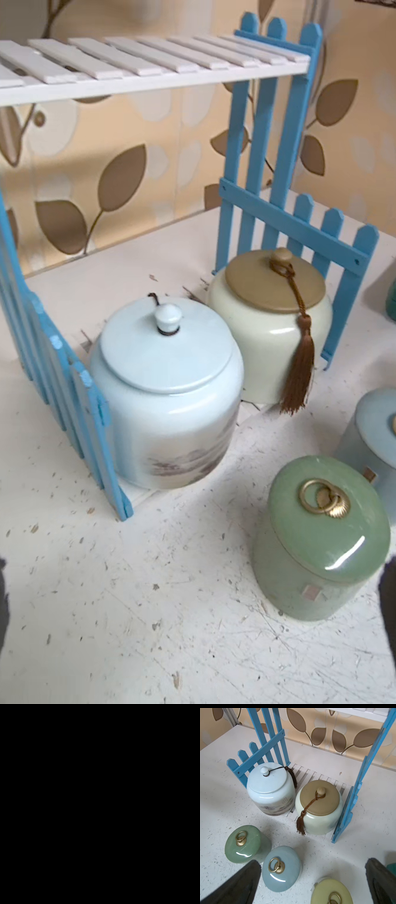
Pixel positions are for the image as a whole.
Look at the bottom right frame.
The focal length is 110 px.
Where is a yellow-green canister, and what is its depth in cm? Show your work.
Position in the image: (331, 891)
Edges: (313, 890), (348, 890)
Size in the image = 348 - 313 = 35 px
True size ≈ 6.7 cm
Depth = focal length · true size / size in the image = 110 · 6.7 / 35 = 21.1 cm
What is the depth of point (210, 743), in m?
0.630
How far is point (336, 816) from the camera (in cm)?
26.3
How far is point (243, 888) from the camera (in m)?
0.077
